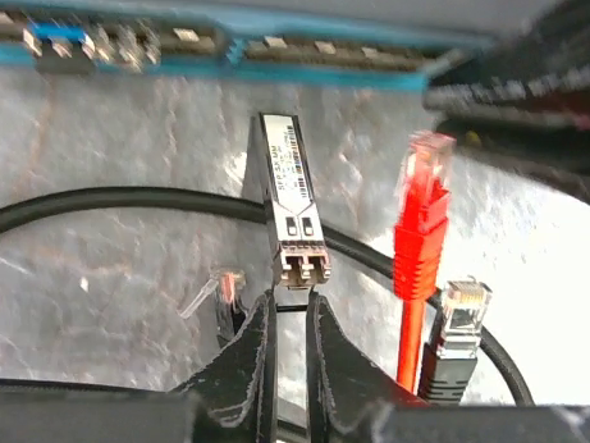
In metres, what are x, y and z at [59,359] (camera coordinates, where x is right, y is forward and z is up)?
(-0.069, 0.144, -0.040)

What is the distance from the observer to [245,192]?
0.527 ft

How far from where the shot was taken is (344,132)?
17.1cm

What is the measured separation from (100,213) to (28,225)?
0.02m

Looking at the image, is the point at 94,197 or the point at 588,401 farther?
the point at 588,401

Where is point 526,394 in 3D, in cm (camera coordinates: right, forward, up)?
(8.7, 18.2, -6.5)

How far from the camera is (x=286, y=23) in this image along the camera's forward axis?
0.395 feet

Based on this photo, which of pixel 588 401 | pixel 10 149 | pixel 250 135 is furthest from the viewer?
pixel 588 401

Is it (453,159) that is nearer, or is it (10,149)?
(10,149)

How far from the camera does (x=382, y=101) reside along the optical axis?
17.5cm

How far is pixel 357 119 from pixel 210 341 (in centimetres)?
8.8

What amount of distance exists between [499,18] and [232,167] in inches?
3.43

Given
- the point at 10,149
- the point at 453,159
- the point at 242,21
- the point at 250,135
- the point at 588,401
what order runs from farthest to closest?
the point at 588,401 → the point at 453,159 → the point at 250,135 → the point at 10,149 → the point at 242,21

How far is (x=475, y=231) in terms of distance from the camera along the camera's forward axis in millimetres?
186

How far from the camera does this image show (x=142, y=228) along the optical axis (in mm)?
151

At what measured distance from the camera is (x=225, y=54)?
138 mm

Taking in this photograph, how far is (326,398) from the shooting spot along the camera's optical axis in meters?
0.08

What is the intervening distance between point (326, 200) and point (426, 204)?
0.05 m

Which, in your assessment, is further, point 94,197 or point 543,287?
point 543,287

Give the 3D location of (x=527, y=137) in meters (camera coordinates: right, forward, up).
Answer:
(0.057, 0.122, 0.020)

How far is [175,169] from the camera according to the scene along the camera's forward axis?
154 mm

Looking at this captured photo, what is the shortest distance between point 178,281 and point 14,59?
7.6cm

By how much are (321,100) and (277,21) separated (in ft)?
0.17
